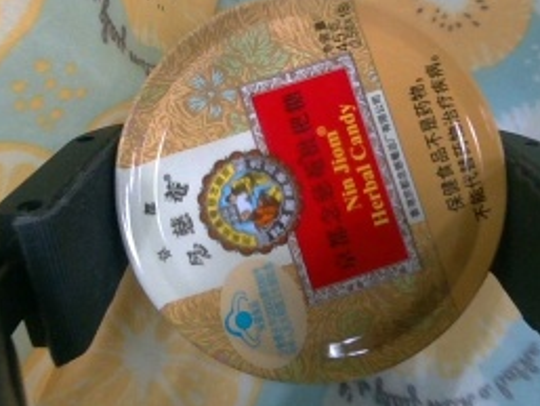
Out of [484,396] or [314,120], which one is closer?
[314,120]

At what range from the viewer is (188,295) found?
7.4cm

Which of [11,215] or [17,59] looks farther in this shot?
[17,59]

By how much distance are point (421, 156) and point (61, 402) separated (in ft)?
0.293

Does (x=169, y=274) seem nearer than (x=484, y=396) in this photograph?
Yes

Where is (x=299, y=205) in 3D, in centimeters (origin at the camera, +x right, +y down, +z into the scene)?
(0.5, 0.0, 7.4)

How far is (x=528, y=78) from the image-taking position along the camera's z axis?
0.116 metres

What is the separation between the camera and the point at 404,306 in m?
0.075

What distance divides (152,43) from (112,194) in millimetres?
54

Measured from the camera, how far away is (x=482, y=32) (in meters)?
0.119

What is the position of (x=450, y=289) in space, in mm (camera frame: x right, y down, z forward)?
(30, 14, 75)

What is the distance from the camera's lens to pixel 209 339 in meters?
0.074

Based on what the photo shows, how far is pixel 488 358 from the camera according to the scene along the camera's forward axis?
0.329 feet

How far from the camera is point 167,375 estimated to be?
0.100 m

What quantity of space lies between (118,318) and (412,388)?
6.7cm

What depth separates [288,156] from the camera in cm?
7.4

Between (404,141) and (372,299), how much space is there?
0.026 m

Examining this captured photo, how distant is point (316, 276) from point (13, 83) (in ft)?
0.312

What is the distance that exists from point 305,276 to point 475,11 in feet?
0.303

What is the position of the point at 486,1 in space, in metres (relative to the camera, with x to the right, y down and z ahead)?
(0.058, -0.054, 0.121)

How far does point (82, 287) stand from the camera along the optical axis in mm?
73
